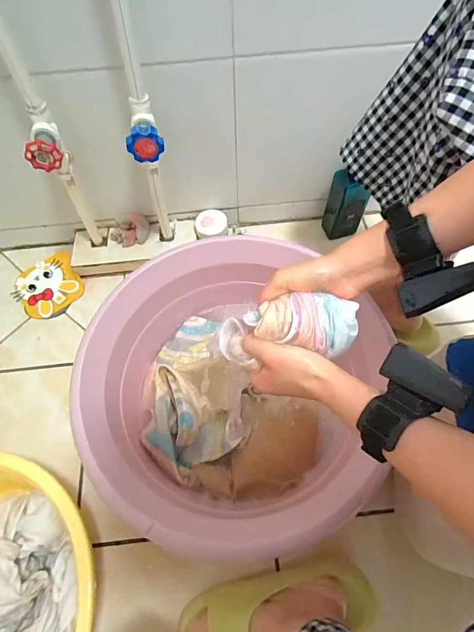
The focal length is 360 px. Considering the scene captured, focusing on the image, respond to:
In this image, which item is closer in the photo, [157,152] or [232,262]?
[157,152]

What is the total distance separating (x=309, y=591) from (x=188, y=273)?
48.1cm

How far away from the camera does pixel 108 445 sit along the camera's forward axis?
1.531 feet

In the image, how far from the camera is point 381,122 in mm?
482

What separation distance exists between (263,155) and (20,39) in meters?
0.405

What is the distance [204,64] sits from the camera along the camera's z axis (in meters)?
0.531

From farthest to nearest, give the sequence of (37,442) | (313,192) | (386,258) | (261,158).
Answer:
(313,192) → (261,158) → (37,442) → (386,258)

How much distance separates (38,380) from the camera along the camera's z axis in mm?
680

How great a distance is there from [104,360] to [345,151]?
1.604 feet

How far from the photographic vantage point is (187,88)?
0.570 m

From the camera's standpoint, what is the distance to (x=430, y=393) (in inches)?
11.65

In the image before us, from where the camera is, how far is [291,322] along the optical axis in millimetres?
350

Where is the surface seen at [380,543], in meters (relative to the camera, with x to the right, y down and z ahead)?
(0.239, 0.381, 0.595)

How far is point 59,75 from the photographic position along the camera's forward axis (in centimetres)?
52.5

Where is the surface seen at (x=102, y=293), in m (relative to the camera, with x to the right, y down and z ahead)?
(-0.290, -0.048, 0.766)

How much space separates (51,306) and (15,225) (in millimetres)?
213

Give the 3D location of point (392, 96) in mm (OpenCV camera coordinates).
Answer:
(201, -283, 460)

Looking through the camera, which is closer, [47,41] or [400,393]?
[400,393]

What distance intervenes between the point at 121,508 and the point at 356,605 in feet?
0.995

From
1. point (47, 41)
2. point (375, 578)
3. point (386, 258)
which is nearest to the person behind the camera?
point (386, 258)

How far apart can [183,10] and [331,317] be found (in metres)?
0.483

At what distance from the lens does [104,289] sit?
2.531 ft
